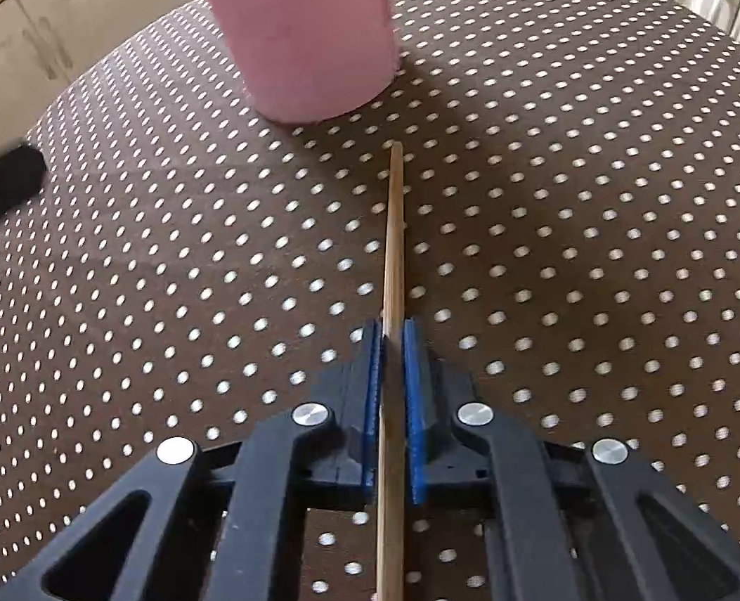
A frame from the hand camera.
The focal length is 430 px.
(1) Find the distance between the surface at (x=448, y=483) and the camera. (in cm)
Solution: 7.2 centimeters
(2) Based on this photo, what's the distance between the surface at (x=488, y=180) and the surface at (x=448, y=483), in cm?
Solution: 12.0 centimeters
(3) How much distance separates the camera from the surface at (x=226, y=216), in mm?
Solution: 172 millimeters
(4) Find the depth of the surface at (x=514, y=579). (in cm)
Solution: 4.7 centimeters
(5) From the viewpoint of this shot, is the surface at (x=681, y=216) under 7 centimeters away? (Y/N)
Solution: N
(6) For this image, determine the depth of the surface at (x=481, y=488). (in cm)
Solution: 7.1 centimeters
